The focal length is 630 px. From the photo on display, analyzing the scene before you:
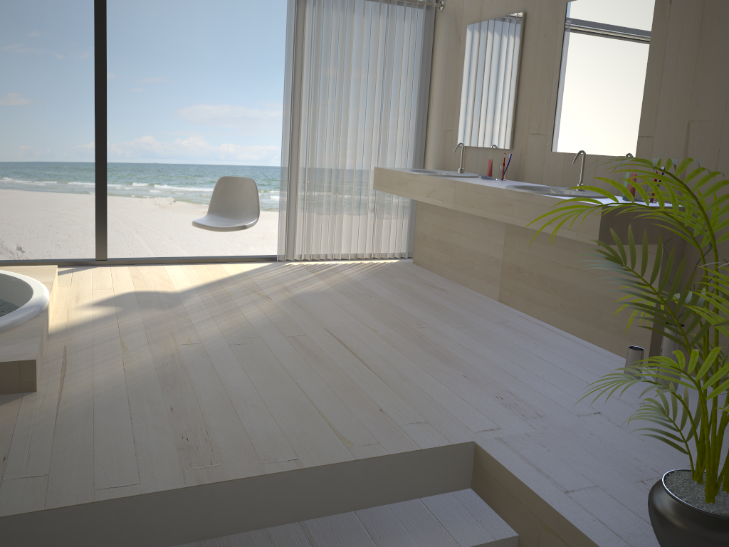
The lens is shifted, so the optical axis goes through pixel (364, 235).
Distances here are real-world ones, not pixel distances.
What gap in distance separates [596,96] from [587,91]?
82 mm

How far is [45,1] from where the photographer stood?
12.8m

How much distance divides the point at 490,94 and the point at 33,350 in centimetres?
321

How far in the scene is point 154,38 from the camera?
13728 millimetres

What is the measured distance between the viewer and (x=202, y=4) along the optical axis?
547 inches

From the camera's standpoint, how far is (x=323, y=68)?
4707mm

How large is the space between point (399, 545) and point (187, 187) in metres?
13.4

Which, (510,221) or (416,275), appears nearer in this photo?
(510,221)

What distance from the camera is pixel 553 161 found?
12.4ft

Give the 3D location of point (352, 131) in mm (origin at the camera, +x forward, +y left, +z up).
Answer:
(4871, 96, 805)

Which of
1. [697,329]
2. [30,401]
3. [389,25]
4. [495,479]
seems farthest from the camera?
[389,25]

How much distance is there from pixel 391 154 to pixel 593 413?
2984mm

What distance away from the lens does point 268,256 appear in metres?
4.89

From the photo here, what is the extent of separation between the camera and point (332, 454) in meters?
2.01

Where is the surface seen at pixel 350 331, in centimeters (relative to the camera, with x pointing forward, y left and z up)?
(328, 7, -50)

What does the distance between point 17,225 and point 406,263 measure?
11.1 metres

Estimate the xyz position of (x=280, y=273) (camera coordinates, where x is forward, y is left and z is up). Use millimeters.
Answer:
(4495, 597, -272)

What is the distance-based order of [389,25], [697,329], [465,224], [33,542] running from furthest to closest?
1. [389,25]
2. [465,224]
3. [697,329]
4. [33,542]

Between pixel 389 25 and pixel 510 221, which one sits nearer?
pixel 510 221

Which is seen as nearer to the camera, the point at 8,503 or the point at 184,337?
the point at 8,503

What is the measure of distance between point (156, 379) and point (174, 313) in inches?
36.1

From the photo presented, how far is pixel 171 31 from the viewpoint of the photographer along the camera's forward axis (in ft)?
45.3

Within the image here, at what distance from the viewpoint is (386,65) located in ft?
16.1
